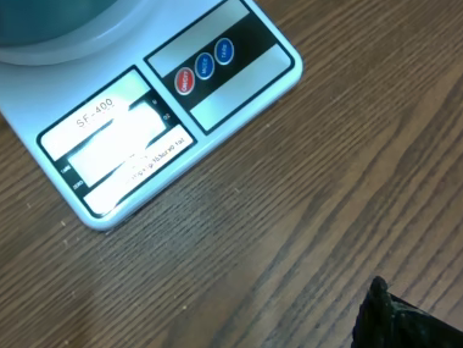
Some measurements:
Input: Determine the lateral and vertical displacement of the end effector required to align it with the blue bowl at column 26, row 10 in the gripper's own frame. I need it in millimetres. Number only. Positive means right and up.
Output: (-59, 59)
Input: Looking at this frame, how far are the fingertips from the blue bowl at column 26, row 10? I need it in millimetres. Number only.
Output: 130
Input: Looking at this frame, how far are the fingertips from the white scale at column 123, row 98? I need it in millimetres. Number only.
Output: 143
